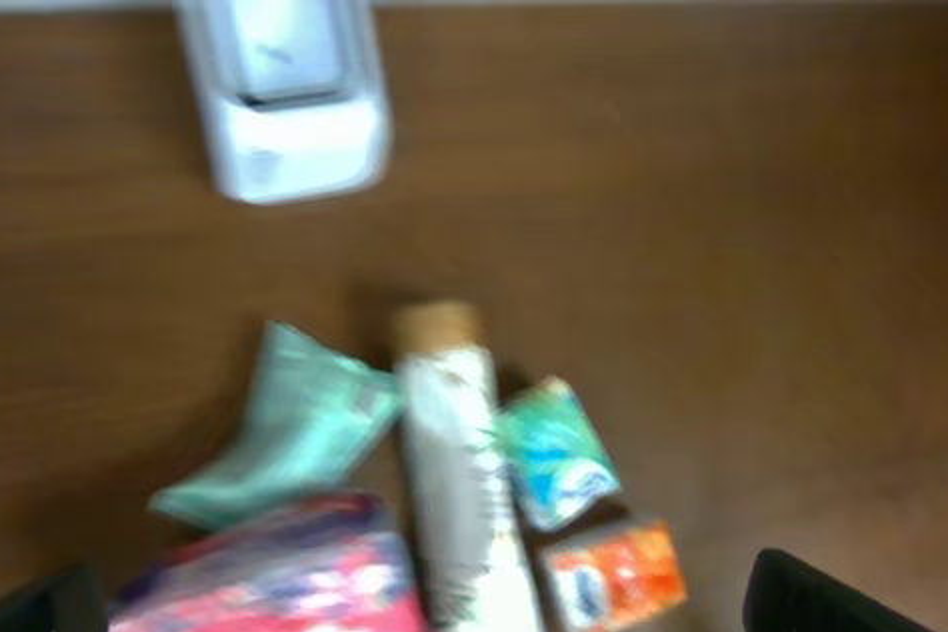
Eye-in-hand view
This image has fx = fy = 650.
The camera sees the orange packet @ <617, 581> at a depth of thirty-eight centimetres.
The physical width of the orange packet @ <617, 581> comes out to six centimetres.
